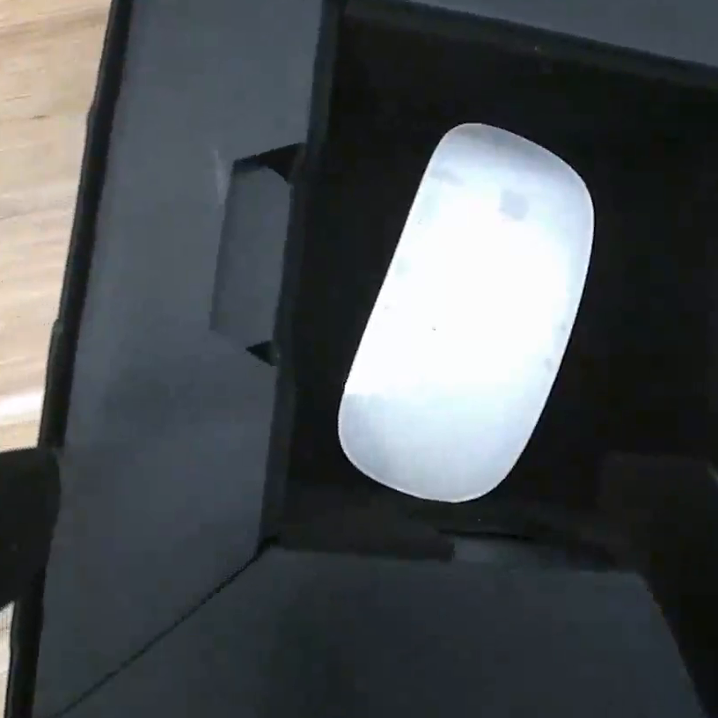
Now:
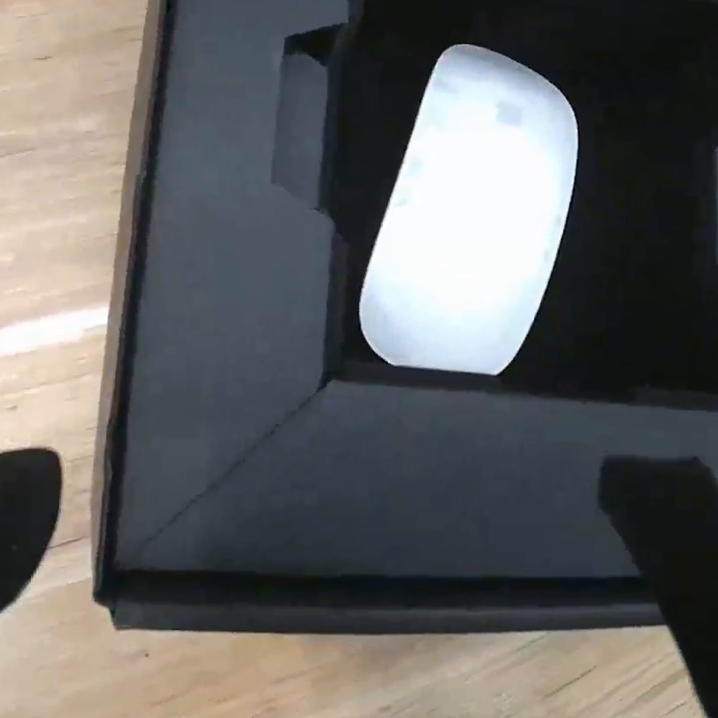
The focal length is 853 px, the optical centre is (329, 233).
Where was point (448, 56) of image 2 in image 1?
[450, 139]
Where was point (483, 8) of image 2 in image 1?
[491, 85]
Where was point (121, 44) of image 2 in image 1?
hidden
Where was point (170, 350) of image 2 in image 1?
[92, 513]
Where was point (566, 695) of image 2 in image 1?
out of view
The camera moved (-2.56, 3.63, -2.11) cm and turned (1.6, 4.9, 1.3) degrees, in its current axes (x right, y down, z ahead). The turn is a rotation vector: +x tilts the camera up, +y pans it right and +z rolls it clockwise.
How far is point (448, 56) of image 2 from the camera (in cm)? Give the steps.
Match in image 1: (450, 139)
Lens distortion: small
Corrected for the turn = (450, 139) rotated by (-1.6, -4.9, -1.3) degrees = (374, 162)
Shift in y = 162 − 56 = 106 px
Pixels from centre = 162 − 233 = -71 px
Depth = (focal length × move down − pixels from centre × move ahead) / shift = (853 × 3.63 − (-71) × (-2.11)) / 106 = (3096.39 − 149.81) / 106 = 2946.58 / 106 = 27.8 cm
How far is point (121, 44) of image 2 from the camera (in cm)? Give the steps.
Match in image 1: hidden, so can't triangulate
Estimated depth ≈ 33.7 cm
